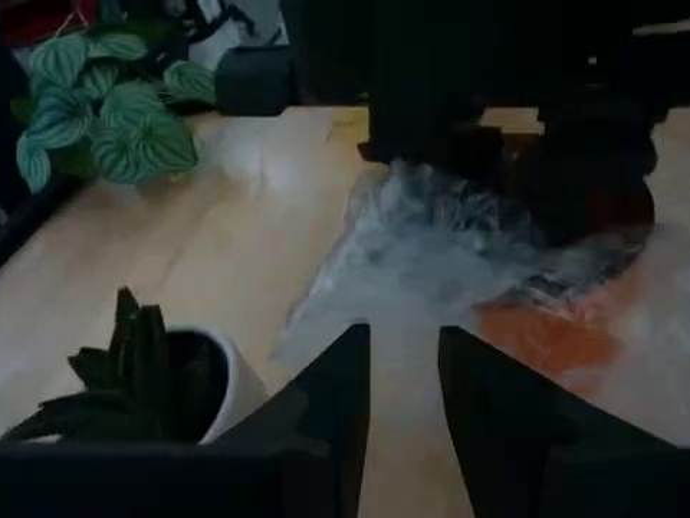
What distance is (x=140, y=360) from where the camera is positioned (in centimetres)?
16.3

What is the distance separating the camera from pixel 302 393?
7.0cm

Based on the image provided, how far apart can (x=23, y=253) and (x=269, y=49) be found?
1.411 feet

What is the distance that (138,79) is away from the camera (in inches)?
17.76

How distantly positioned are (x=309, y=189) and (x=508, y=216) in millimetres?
273

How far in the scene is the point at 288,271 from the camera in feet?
1.059

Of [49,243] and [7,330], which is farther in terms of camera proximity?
[49,243]

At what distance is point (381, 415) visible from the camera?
8.16 inches

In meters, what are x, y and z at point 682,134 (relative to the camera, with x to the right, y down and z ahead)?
(0.225, -0.083, 0.302)

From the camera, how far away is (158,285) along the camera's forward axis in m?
0.355

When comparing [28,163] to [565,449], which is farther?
[28,163]

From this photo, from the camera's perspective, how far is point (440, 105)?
0.117 meters

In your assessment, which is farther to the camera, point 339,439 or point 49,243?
point 49,243

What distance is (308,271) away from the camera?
31.6cm

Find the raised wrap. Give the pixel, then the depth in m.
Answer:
[454, 236], 0.139 m

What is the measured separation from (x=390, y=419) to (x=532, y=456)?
0.501 ft

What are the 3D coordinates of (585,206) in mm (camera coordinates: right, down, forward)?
(63, -14, 119)

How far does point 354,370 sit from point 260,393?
0.120m
